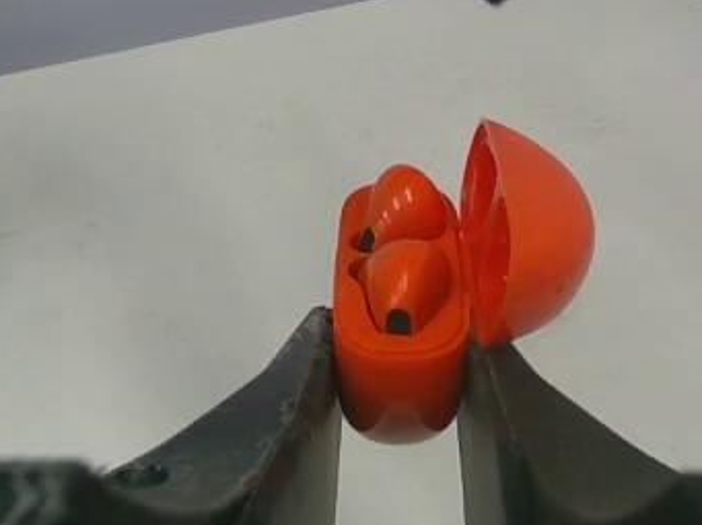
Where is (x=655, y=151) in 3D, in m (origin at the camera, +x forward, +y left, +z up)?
(0.531, -0.209, 0.076)

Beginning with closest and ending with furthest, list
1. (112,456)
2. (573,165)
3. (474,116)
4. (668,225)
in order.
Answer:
(112,456) → (668,225) → (573,165) → (474,116)

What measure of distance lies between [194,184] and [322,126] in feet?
0.34

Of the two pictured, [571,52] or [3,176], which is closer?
[3,176]

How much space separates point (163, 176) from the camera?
1.735ft

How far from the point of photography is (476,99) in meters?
0.59

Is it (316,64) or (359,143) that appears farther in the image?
(316,64)

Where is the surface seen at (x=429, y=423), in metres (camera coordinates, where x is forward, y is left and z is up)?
(0.121, -0.012, -0.024)

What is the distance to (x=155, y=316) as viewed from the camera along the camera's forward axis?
1.423ft

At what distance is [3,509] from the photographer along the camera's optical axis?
0.04 m

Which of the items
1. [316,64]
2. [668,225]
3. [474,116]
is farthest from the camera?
[316,64]

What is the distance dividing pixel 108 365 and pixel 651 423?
0.27 metres

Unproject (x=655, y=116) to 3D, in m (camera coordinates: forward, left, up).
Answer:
(0.565, -0.222, 0.107)

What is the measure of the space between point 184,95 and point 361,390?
20.63 inches

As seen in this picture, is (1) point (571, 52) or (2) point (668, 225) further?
(1) point (571, 52)

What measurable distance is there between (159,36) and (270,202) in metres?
0.34

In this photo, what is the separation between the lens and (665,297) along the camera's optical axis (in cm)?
42.9

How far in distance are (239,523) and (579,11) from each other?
71.8cm

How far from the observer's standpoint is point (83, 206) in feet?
1.66

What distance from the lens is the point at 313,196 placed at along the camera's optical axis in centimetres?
50.6

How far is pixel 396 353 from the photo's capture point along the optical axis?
11.3 cm

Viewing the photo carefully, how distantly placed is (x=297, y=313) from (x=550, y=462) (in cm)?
35.4

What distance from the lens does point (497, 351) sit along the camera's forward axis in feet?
0.39
